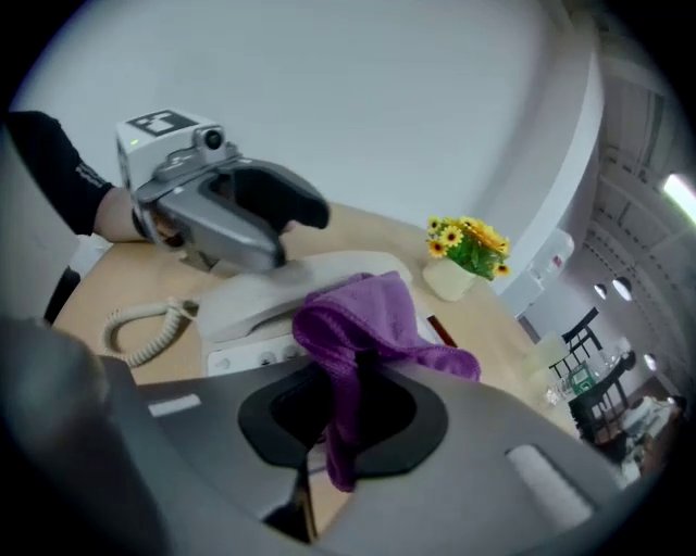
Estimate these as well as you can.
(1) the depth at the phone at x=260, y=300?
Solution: Estimated at 10.9 cm.
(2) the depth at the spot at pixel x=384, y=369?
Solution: Estimated at 7.8 cm.
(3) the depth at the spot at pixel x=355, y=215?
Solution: Estimated at 51.6 cm.
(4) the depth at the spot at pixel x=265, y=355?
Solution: Estimated at 10.9 cm.
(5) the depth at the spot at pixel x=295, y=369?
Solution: Estimated at 7.4 cm.
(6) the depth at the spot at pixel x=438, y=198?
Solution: Estimated at 66.7 cm.
